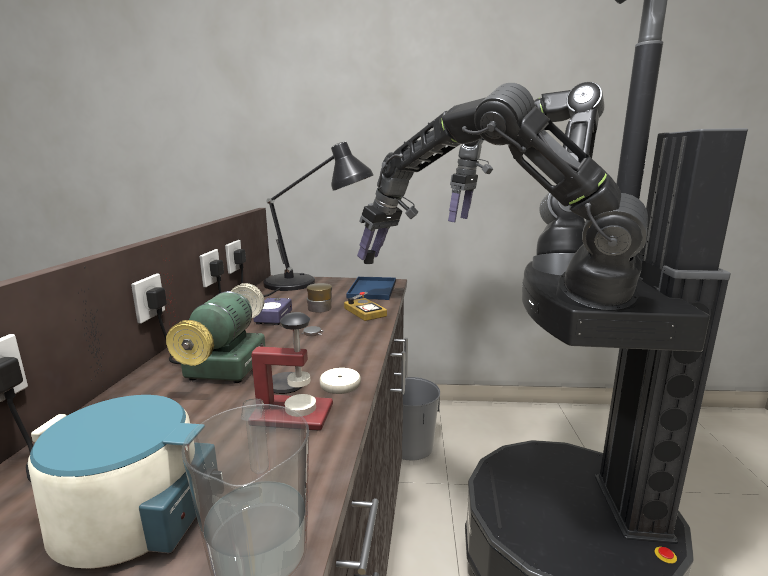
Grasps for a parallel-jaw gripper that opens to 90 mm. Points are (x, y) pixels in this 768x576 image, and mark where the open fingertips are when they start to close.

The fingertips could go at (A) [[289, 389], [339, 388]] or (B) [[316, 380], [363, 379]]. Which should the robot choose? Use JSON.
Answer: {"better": "B", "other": "finger_hits_object"}

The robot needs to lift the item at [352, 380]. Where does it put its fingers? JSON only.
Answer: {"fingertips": [[316, 384], [364, 382]]}

